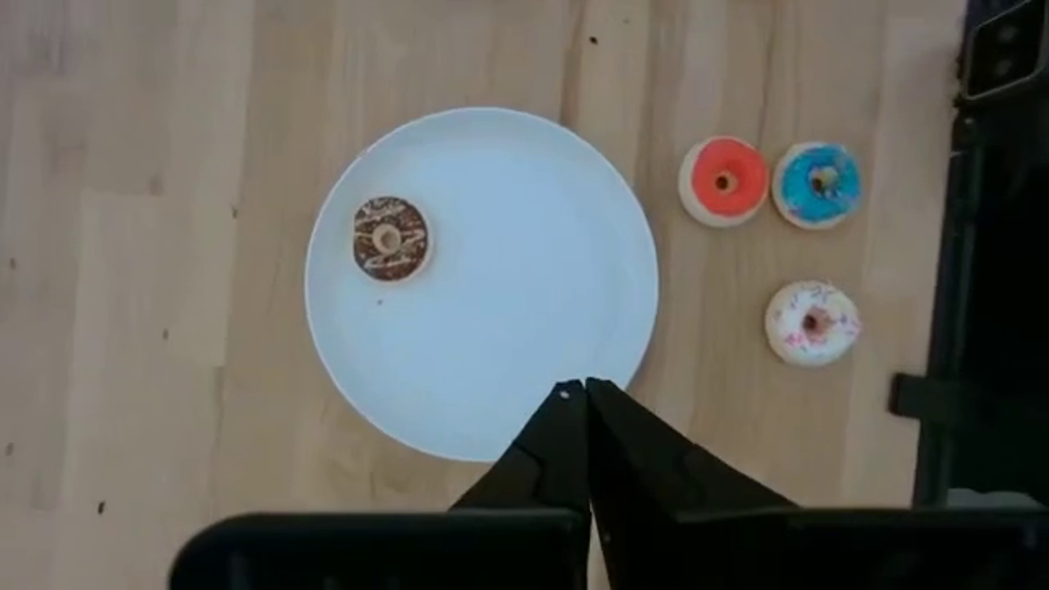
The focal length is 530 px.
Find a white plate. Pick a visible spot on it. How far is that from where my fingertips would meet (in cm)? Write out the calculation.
Where the fingertips would meet: pixel (578, 392), depth ≈ 11.0 cm
White plate: pixel (490, 312), depth ≈ 30.2 cm
Forward = object depth - fingertip depth = 30.2 - 11.0 = 19.2 cm
Right of the fingertips ≈ -3.2 cm
Down from the fingertips ≈ -1.2 cm
Straight-line distance = √(forward² + right² + down²) = √(19.2² + (-3.2)² + (-1.2)²) = 19.5 cm
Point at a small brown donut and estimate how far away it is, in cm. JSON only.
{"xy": [390, 238], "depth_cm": 29.4}
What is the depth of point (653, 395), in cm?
31.3
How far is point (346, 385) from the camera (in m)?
0.290
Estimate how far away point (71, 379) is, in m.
0.314
